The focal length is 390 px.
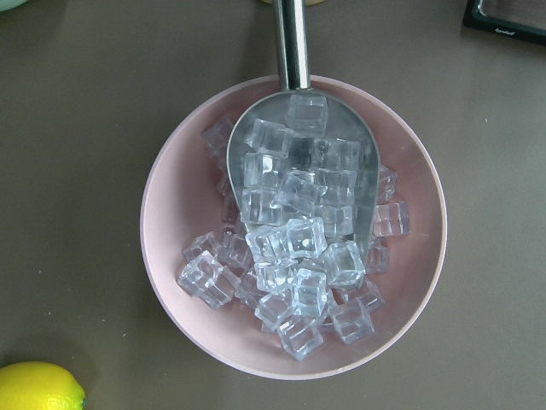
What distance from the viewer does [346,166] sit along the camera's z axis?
260 millimetres

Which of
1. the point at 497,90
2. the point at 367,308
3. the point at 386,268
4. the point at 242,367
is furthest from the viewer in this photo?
the point at 497,90

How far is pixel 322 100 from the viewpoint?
24.6 cm

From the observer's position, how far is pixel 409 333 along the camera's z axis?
13.99 inches

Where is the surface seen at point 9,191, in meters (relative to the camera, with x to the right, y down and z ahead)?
(-0.245, -0.011, 0.365)

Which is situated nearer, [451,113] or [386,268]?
[386,268]

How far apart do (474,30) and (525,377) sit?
31.1 centimetres

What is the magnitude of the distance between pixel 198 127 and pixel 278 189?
0.070 meters

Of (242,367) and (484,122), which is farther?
(484,122)

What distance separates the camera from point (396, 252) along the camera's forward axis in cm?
30.6

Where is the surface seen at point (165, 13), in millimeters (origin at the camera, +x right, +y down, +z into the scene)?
(-97, -170, 352)

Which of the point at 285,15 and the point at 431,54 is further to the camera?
the point at 431,54

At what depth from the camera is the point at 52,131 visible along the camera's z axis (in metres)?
0.361

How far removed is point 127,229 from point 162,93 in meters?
0.128

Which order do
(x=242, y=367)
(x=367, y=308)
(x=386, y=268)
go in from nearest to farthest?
(x=242, y=367) < (x=367, y=308) < (x=386, y=268)

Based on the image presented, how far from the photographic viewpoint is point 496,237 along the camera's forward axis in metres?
0.348

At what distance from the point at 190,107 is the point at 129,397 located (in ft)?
0.903

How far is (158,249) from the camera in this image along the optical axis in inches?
10.84

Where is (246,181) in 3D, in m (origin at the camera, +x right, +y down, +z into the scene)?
(-0.019, -0.015, 0.271)

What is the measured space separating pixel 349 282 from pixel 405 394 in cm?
16.3

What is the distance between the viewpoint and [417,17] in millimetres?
343

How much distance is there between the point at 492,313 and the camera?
35.1 cm

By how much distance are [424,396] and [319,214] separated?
22.0 centimetres
